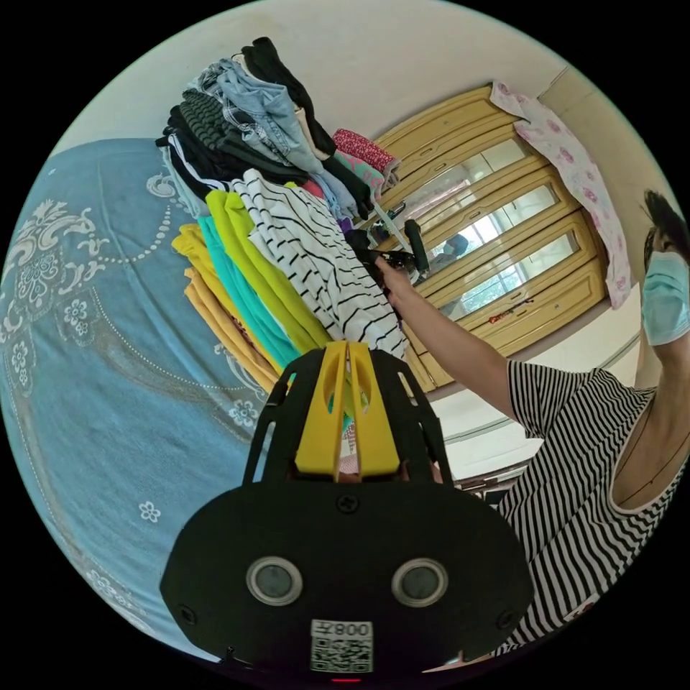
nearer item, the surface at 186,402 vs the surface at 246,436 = surface at 186,402
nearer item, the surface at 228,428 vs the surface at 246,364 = surface at 228,428
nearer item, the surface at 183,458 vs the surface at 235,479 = surface at 183,458
